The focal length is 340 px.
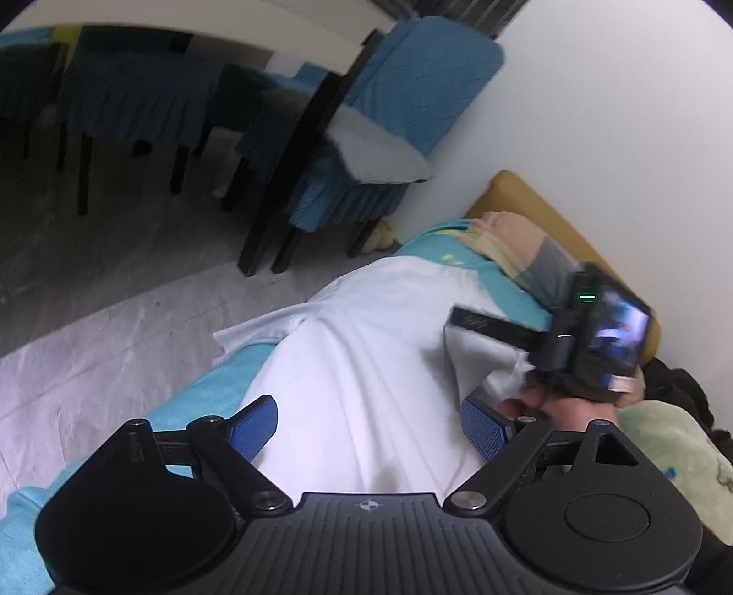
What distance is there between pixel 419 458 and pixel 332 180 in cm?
67.6

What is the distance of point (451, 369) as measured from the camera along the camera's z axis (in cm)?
34.9

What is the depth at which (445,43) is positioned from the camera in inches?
32.00

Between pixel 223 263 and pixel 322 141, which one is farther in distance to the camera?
pixel 223 263

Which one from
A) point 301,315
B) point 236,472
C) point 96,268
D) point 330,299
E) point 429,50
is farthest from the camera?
point 429,50

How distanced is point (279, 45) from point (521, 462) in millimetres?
557

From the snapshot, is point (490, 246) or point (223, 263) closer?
point (490, 246)

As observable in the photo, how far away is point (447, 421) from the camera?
0.962 feet

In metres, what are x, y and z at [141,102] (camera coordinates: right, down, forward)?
(-0.546, -0.517, 0.552)

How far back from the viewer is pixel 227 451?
7.7cm

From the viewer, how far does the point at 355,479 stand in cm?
21.4

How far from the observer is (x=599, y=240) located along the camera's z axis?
0.96 metres

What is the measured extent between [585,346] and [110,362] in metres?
0.74

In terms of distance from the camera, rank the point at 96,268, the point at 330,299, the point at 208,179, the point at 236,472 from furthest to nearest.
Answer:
the point at 208,179
the point at 96,268
the point at 330,299
the point at 236,472

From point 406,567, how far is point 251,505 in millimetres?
33

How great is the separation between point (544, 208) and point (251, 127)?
3.004 feet

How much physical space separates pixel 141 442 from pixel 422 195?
1282 mm

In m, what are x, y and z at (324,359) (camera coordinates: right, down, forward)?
(-0.038, 0.033, 0.278)

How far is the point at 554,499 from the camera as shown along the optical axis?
0.06 metres

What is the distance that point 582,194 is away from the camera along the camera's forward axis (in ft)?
3.08

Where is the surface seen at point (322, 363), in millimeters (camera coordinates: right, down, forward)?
(-38, 36, 272)

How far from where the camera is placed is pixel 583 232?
980mm
